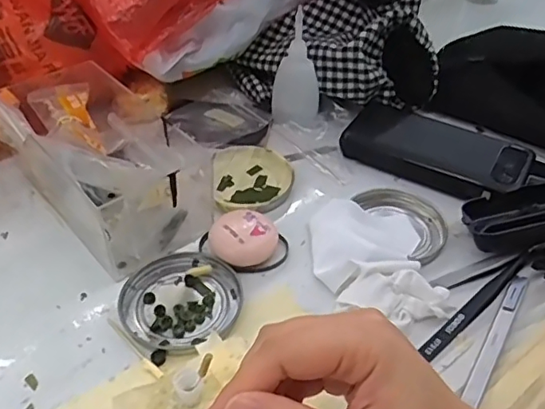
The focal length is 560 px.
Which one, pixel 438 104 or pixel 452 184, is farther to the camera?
pixel 438 104

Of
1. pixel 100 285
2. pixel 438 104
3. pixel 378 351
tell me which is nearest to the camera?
pixel 378 351

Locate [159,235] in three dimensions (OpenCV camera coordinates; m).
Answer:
(-0.082, 0.022, 0.411)

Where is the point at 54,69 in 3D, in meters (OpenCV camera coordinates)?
(-0.181, -0.112, 0.470)

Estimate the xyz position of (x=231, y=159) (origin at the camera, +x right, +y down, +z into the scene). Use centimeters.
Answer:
(-3.6, -4.0, 50.0)

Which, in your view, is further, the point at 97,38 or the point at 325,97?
the point at 325,97

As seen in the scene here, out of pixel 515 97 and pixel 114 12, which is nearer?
pixel 114 12

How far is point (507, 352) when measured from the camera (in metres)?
0.355

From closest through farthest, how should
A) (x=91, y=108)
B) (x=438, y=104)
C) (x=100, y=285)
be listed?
(x=100, y=285) → (x=91, y=108) → (x=438, y=104)

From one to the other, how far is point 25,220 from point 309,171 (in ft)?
0.757

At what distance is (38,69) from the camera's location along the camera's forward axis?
46.6 cm

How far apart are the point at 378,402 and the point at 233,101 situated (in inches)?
14.79

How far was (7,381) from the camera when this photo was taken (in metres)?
0.337

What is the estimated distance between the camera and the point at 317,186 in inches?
18.39

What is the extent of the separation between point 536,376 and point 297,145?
0.896 feet

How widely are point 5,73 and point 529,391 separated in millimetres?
453

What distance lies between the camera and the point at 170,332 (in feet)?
1.188

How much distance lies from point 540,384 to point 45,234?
356 mm

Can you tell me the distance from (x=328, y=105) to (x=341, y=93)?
0.108ft

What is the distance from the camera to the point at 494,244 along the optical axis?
15.93 inches

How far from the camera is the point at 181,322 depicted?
14.47 inches

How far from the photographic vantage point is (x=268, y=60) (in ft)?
1.832

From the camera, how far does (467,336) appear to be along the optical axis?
0.364 m
